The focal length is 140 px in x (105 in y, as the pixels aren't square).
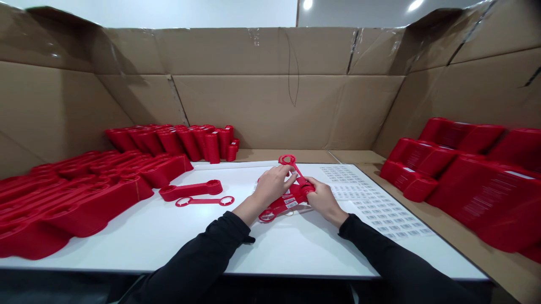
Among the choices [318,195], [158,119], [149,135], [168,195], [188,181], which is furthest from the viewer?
[158,119]

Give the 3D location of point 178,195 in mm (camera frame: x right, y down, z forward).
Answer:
(-261, 163, 369)

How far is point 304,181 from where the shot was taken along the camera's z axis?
13.33 inches

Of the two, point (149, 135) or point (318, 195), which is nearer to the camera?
point (318, 195)

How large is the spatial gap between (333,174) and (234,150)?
41.4 centimetres

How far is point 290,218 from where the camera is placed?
316mm

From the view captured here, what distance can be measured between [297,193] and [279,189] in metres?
0.048

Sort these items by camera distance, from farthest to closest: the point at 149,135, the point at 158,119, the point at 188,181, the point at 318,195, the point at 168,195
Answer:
the point at 158,119, the point at 149,135, the point at 188,181, the point at 168,195, the point at 318,195

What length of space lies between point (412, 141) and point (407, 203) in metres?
0.246

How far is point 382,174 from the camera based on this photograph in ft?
1.583

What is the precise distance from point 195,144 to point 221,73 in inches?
16.61

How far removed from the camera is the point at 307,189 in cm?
31.3

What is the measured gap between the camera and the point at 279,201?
1.050 feet

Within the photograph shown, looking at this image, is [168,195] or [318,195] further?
[168,195]

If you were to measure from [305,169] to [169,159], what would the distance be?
19.28 inches

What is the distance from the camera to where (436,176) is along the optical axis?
0.354m

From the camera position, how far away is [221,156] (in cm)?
61.2

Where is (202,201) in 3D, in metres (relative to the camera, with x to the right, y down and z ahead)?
(-0.197, 0.184, 0.371)

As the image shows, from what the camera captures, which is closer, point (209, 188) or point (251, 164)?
point (209, 188)

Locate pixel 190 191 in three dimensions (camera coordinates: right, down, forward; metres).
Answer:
(-0.231, 0.150, 0.371)

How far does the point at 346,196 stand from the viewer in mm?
381

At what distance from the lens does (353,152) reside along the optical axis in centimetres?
113.7

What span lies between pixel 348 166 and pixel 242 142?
1.719 feet
